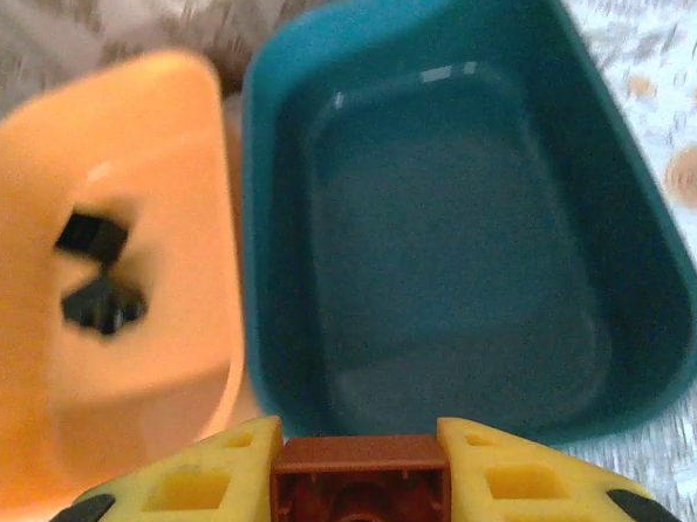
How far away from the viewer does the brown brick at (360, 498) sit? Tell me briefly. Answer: About 8.0 centimetres.
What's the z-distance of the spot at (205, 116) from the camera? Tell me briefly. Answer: 29.9 centimetres.
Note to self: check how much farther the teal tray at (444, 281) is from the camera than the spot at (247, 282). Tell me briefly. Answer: Looks like 4.5 centimetres.
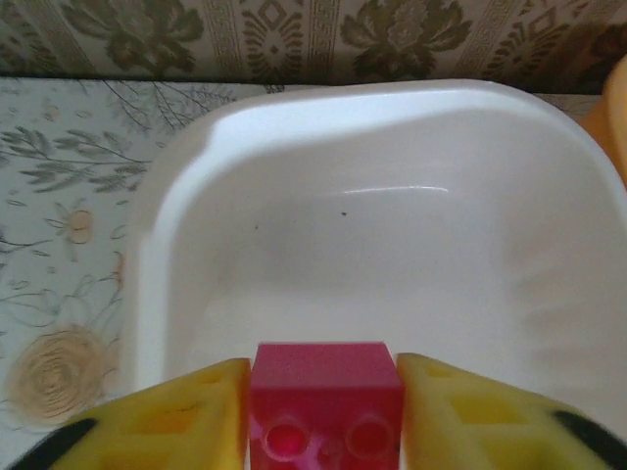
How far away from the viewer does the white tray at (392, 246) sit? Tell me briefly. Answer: About 18.4 centimetres.
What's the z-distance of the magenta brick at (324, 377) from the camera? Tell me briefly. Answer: 8.3 centimetres.
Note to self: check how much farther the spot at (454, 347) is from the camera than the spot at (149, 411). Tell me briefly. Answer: Looks like 10.0 centimetres.
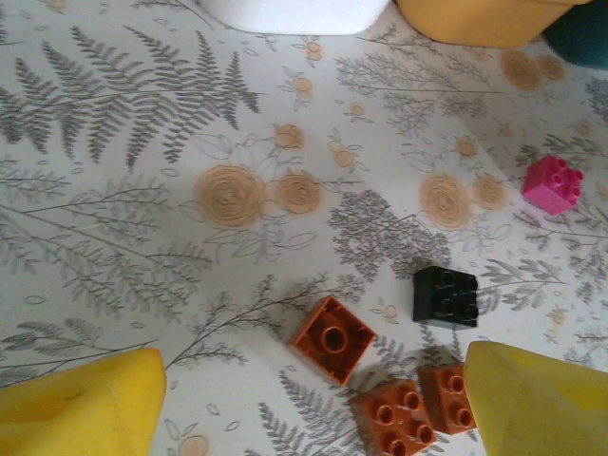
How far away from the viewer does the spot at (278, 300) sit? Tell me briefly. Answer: About 20.4 centimetres.
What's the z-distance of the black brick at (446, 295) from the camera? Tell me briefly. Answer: 21.1 centimetres.
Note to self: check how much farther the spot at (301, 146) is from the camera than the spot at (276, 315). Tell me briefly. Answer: Looks like 3.9 centimetres.
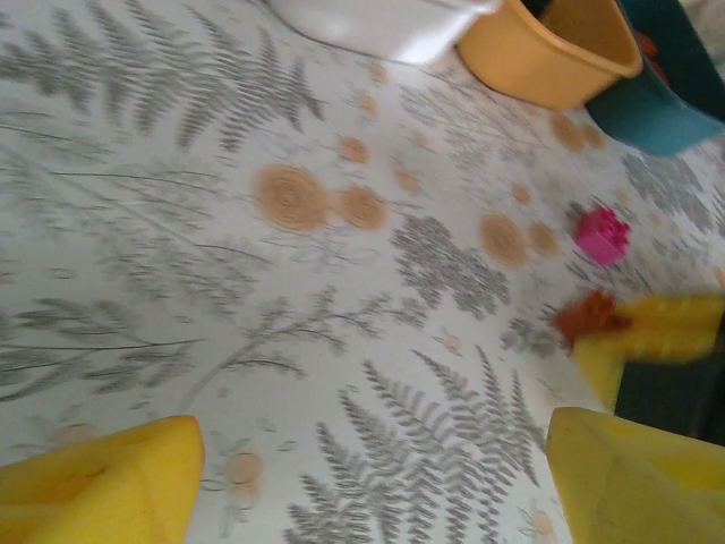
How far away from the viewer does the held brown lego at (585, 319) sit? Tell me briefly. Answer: About 23.3 centimetres.
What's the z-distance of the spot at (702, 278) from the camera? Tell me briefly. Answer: 41.1 centimetres.
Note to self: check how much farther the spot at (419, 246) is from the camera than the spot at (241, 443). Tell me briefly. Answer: Looks like 8.6 centimetres.
